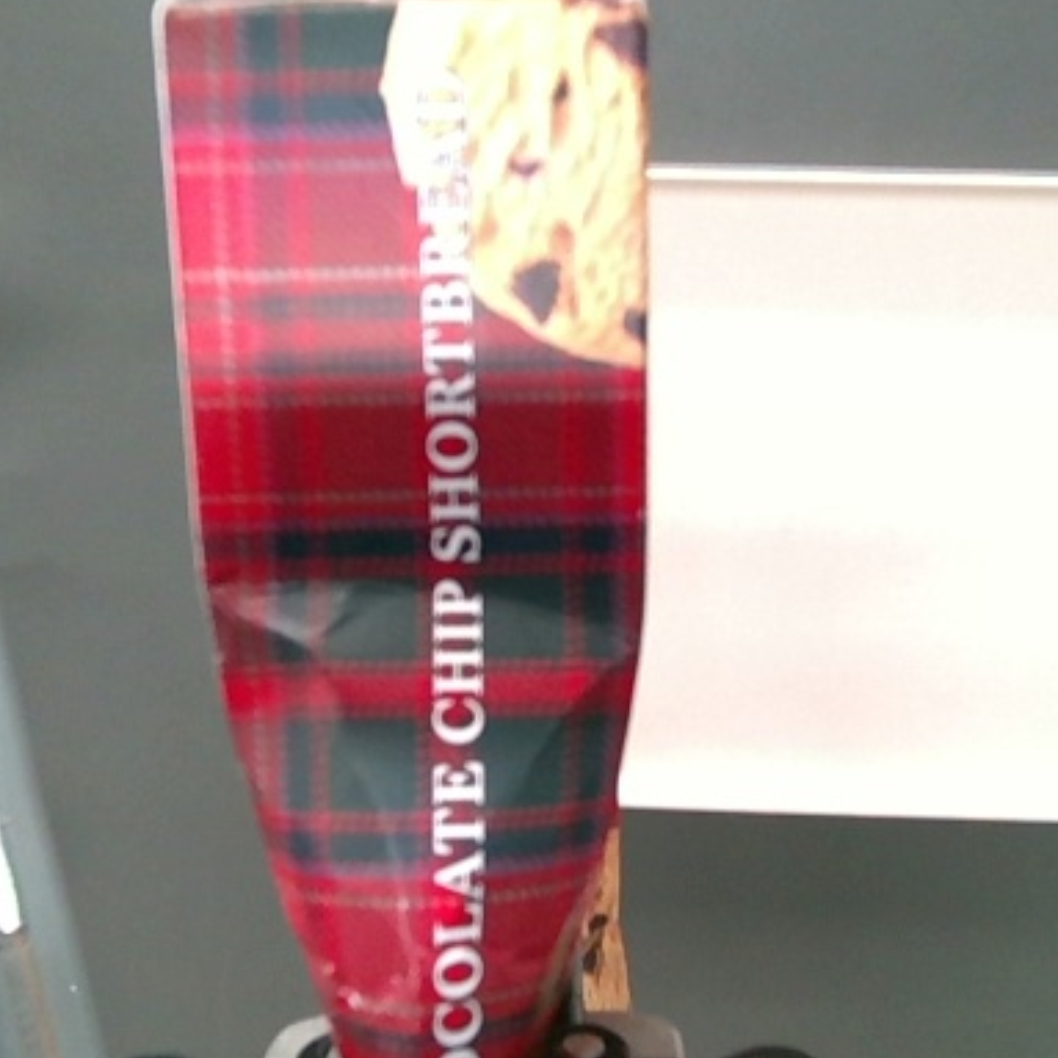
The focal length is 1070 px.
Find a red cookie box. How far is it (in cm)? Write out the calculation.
Position in the image: (429, 598)
Edges: (214, 627), (642, 609)
Size in pixels = sqrt((642 - 214)**2 + (627 - 609)**2) = 428 px
True size ~ 3.3 cm
Depth = focal length * true size / size in pixels = 1070 * 3.3 / 428 = 8.2 cm
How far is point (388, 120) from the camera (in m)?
0.078
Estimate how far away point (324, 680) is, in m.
0.082
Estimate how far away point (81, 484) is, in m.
0.463
